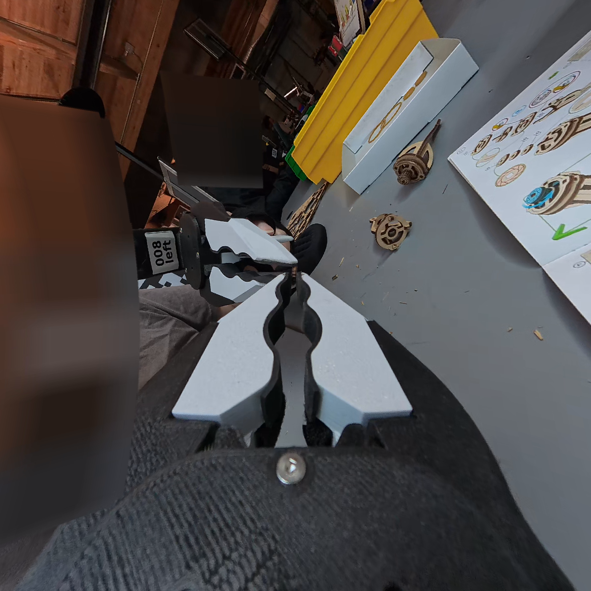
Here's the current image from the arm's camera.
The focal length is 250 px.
A string stretched from the point at <540, 258> to the white tray at <409, 105> would measure 25.5 cm.
A string stretched from the hub at <390, 231> to the axle at <412, 160> would measure 7.4 cm.
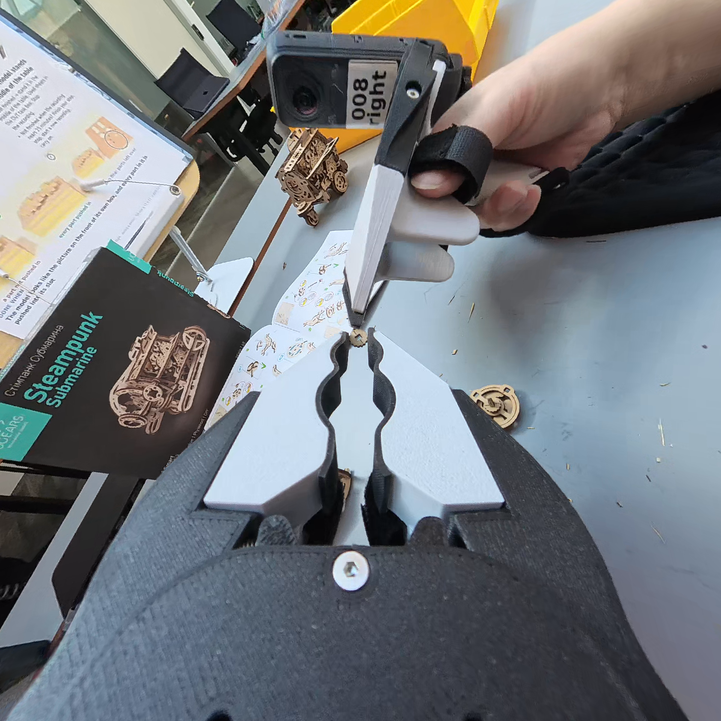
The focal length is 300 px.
A string stretched from the small wooden gear at <358, 337> to the point at <428, 214> would measure 6.9 cm.
A string stretched from the grey table at <585, 331> to the point at <95, 18> would measure 554.9 cm.
